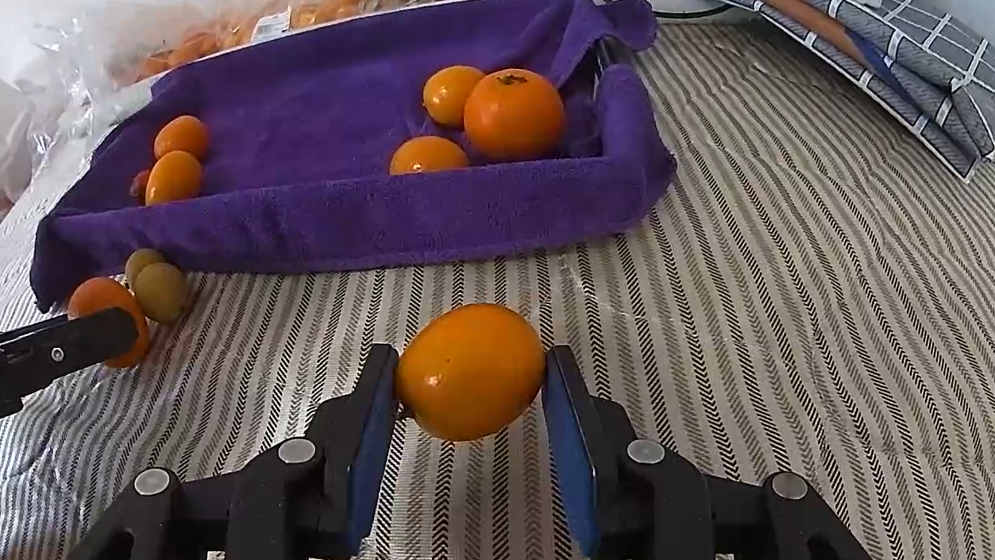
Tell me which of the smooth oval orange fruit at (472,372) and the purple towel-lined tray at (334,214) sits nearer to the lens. The smooth oval orange fruit
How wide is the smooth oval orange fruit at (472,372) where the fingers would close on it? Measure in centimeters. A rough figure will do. 3 centimeters
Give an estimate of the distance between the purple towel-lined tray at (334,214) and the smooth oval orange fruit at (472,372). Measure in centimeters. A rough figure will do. 10 centimeters
